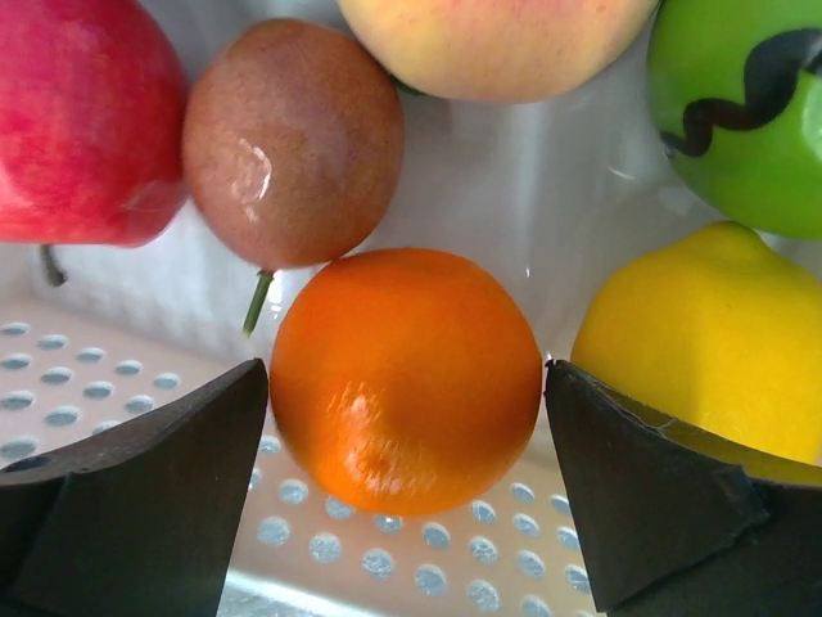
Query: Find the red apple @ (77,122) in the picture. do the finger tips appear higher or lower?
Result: The finger tips are lower in the picture.
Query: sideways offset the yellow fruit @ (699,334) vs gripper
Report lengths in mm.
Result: 74 millimeters to the right or so.
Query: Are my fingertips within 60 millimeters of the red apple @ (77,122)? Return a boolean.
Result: false
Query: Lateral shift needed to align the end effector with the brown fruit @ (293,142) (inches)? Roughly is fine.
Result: 1 inch to the left, more or less.
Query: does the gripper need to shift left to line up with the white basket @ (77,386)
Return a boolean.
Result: true
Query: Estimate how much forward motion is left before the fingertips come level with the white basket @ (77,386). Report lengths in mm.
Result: Around 7 millimeters to go.
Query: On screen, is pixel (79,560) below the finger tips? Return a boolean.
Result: True.
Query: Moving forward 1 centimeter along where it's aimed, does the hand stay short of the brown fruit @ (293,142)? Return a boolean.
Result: true
